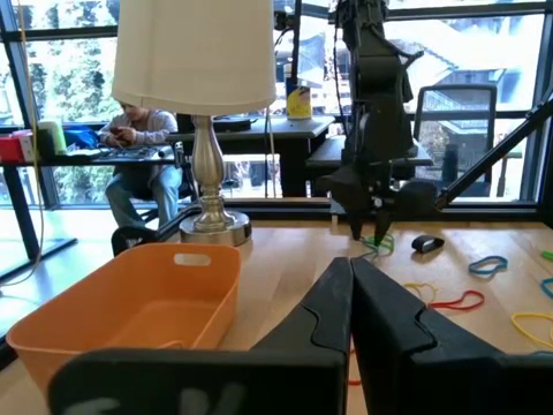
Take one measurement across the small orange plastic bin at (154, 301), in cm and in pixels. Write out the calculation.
True size ≈ 21.8 cm
Edge pixels: (11, 344), (238, 279)
Apparent size = √((238 − 11)² + (344 − 279)²) = 236 px
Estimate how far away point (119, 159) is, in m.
2.212
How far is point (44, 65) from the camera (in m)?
2.973
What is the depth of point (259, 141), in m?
1.527
